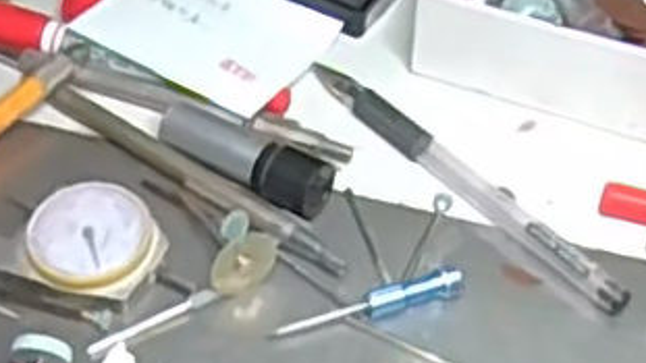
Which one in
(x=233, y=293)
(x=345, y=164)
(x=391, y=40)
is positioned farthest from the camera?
(x=391, y=40)

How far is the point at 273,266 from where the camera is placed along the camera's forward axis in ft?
1.226

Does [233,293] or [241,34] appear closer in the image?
[233,293]

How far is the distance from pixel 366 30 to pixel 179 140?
0.090 m

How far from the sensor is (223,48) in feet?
1.410

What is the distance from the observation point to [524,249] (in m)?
0.385

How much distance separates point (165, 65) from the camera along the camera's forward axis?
16.47 inches

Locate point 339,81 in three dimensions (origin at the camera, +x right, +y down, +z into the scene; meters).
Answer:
(0.006, -0.035, 0.426)

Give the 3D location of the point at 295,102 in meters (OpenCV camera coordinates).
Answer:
(-0.009, -0.027, 0.418)

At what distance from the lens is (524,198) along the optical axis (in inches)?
15.67

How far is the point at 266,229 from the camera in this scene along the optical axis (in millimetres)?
381

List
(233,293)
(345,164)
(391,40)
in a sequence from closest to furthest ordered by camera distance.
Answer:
1. (233,293)
2. (345,164)
3. (391,40)

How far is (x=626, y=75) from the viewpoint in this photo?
40.5cm

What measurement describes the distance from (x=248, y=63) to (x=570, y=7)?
0.113 metres

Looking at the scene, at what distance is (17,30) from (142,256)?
0.132 metres

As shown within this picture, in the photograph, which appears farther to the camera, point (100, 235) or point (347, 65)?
point (347, 65)

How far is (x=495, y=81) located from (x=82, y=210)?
14.9cm

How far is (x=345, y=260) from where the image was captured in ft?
1.247

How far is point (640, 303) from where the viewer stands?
372 mm

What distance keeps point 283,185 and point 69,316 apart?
3.04 inches

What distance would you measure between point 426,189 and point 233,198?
63mm

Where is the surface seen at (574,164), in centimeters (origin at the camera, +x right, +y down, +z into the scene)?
(8.4, -0.6, 40.9)

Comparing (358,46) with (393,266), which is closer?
(393,266)
